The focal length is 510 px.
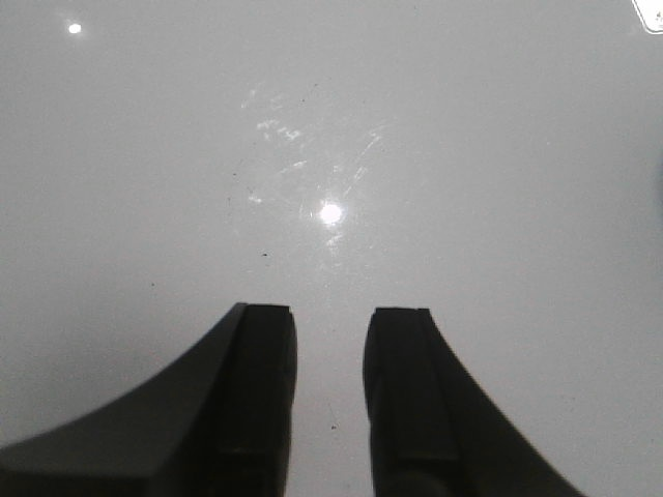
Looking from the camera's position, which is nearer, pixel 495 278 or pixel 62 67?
pixel 495 278

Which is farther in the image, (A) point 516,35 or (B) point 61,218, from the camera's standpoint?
(A) point 516,35

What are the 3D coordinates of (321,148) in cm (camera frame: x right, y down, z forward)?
(-0.8, -5.6, 36.8)

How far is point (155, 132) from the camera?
0.39 metres

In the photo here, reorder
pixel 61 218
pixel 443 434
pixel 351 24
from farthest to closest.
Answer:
1. pixel 351 24
2. pixel 61 218
3. pixel 443 434

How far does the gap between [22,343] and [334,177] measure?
0.22 m

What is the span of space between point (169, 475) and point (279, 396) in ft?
0.08

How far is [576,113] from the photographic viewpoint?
35.9 cm

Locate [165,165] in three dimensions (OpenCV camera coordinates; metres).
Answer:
(-0.124, -0.045, 0.377)

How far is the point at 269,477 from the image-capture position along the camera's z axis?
2.90 inches

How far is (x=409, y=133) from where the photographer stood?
36.7cm

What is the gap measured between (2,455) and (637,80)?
0.42 m

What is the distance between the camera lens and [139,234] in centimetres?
34.9

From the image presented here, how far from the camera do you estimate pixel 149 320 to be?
317mm

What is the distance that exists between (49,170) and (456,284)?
0.31 m

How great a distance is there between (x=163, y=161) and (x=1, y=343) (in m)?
0.16

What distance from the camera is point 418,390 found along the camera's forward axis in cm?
8.6

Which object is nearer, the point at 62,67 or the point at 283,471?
the point at 283,471

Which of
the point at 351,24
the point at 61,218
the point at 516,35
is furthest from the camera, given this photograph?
the point at 351,24

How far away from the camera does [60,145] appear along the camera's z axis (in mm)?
397

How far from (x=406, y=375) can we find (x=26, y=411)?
11.54 inches

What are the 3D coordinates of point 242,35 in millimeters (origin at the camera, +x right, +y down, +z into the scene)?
(-77, -163, 438)

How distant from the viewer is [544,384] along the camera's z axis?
0.27 meters
